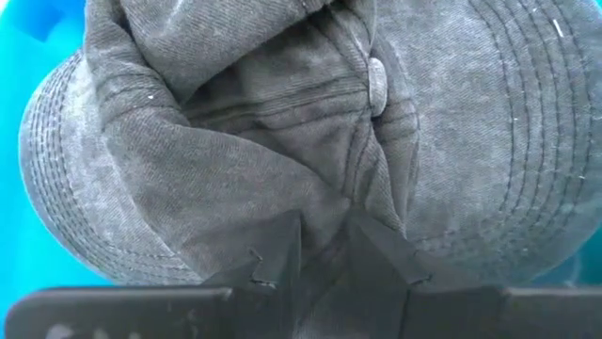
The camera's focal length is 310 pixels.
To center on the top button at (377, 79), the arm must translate right.
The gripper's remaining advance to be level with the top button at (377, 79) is 0.5 inches.
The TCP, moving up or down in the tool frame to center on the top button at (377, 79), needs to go 1.9 inches up.
